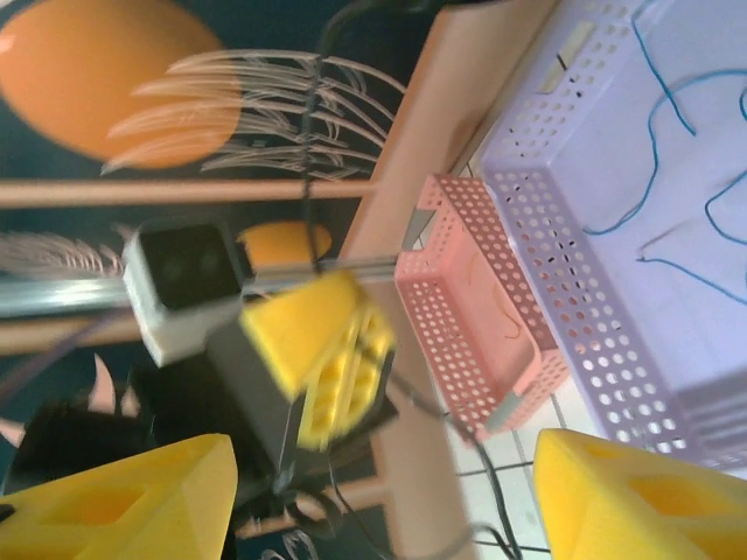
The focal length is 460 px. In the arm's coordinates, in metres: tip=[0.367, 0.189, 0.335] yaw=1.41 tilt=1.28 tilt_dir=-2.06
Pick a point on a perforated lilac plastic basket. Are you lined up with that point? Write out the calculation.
Perforated lilac plastic basket: pixel (649, 338)
Where the gripper would land, going straight down: right of the image
Error right in the image ≈ -0.214 m
Error up in the image ≈ -0.063 m
Image right, in the arm's axes = (cos(yaw), sin(yaw)) = (cos(1.41), sin(1.41)) = (0.160, 0.987)
Image up, in the arm's axes = (-sin(yaw), cos(yaw)) = (-0.987, 0.160)
Move = error right × image right + error up × image up = -0.214 × (0.160, 0.987) + (-0.063) × (-0.987, 0.160) = (0.028, -0.221) m
Goal = tip + move = (0.367, 0.189) + (0.028, -0.221) = (0.395, -0.032) m
Distance to move = √(0.028² + (-0.221)²) = 0.223 m
Lined up (within 0.02 m)? 0.223 ≥ 0.02, so no
